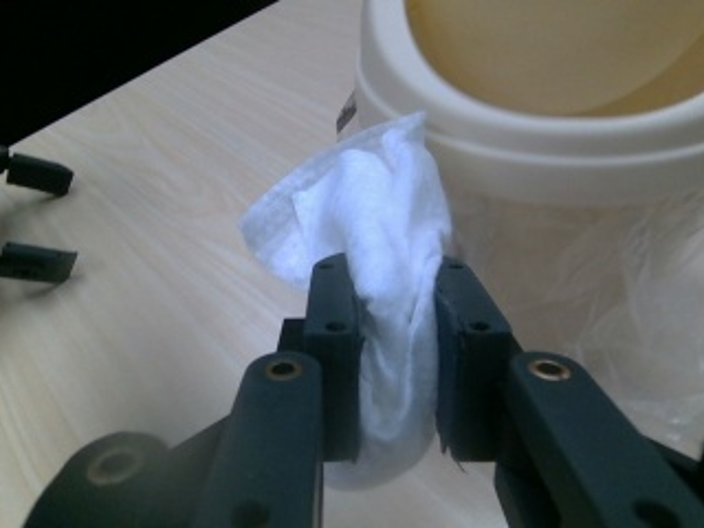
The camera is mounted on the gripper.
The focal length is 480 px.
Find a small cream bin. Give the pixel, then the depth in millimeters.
(584, 100), 171 mm

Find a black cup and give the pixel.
I can't tell, because I don't see any black cup.

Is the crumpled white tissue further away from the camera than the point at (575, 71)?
no

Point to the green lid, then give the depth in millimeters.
There isn't a green lid in this view.

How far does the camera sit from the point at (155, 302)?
approximately 290 mm

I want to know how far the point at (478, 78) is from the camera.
approximately 175 mm

